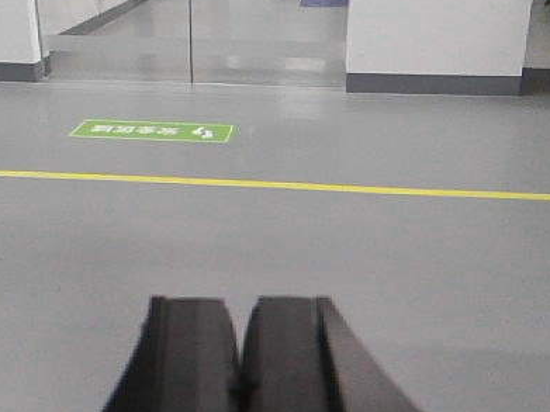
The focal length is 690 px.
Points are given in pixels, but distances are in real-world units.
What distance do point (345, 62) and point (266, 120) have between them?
0.80 metres

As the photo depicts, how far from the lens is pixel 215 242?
2192 mm

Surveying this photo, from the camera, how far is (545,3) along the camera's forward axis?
376.8 centimetres

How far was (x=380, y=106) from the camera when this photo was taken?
11.931ft

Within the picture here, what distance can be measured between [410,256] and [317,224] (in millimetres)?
346

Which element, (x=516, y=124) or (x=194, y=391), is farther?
(x=516, y=124)

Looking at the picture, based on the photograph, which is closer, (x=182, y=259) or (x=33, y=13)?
(x=182, y=259)

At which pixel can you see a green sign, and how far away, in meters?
(154,130), 3.228 meters

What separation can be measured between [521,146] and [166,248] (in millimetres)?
1744

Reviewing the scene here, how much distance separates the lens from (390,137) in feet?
10.46

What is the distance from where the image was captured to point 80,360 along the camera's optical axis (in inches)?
64.19

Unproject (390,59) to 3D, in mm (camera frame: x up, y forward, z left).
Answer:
(821, 3862, -646)

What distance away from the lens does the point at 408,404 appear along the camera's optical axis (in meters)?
0.10

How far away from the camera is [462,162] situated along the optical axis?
289.9 centimetres

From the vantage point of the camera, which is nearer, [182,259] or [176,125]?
[182,259]

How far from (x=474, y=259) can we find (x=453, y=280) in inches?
6.45

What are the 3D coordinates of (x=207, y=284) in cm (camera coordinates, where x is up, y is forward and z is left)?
(-22.1, 195.2, 18.9)

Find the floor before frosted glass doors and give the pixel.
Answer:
[190, 103]

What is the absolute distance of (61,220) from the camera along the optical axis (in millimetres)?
2318
